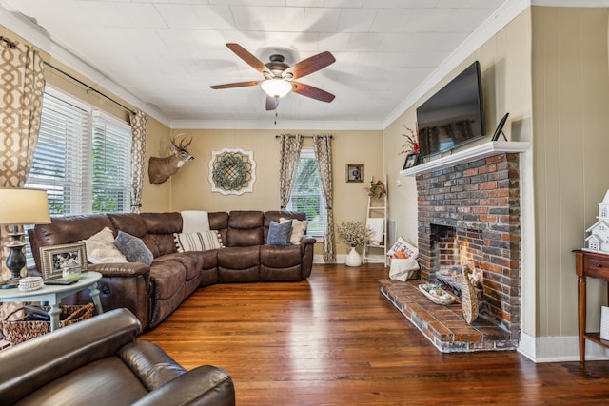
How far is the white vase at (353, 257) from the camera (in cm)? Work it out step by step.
Opposite edges: (353, 246), (353, 267)
Physical span ≈ 35.1 cm
Span in the image = 267 - 246 = 21 px
Focal length ≈ 290 px
Distance from the camera = focal length · physical span / span in the image = 290 · 35.1 / 21 = 484.7 cm
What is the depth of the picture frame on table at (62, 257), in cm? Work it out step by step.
Opposite edges: (40, 264), (86, 258)
Physical span ≈ 34.6 cm
Span in the image = √((86 - 40)² + (264 - 258)²) = 46 px
Distance from the camera = focal length · physical span / span in the image = 290 · 34.6 / 46 = 218.1 cm
